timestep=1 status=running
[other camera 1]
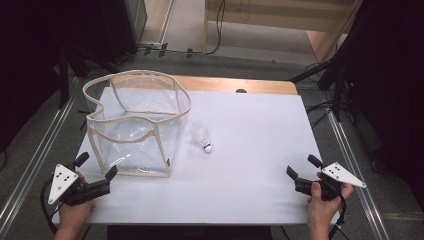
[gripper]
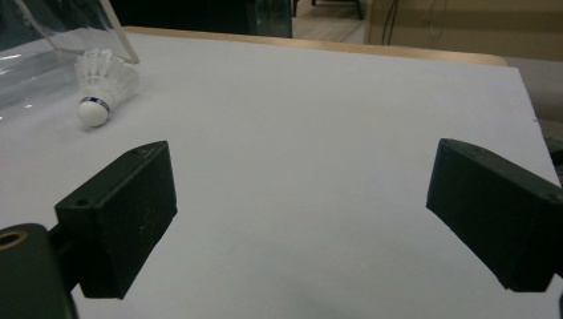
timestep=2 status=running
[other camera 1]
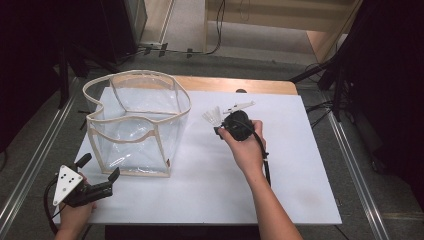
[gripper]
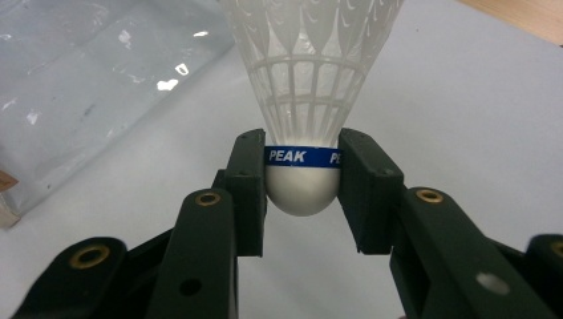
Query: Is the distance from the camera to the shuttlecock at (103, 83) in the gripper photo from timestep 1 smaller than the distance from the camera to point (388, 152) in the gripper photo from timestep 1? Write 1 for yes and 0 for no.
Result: 0
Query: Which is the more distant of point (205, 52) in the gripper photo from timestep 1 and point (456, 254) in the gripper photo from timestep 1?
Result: point (205, 52) in the gripper photo from timestep 1
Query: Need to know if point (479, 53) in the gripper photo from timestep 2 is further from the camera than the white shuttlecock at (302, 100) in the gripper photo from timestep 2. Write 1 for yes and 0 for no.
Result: 1
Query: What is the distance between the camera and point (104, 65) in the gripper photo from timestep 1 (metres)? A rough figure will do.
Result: 0.30 metres
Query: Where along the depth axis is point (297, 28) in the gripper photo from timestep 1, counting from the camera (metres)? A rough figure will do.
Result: 2.92 metres
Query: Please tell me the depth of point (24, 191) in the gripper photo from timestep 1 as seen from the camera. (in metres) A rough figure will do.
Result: 0.23 metres
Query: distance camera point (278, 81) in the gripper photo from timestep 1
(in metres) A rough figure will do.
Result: 0.35 metres
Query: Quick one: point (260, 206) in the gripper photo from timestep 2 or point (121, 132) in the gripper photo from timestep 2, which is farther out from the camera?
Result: point (121, 132) in the gripper photo from timestep 2
